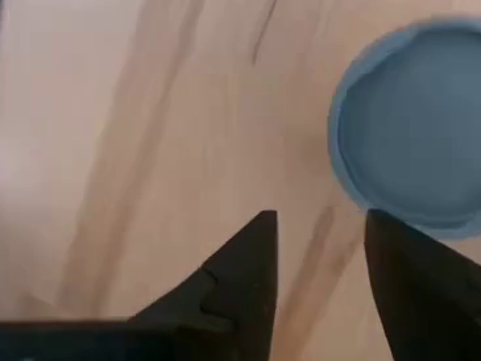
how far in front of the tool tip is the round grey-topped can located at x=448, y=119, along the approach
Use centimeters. 1.7
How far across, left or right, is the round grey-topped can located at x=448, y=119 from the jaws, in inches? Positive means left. -1.4
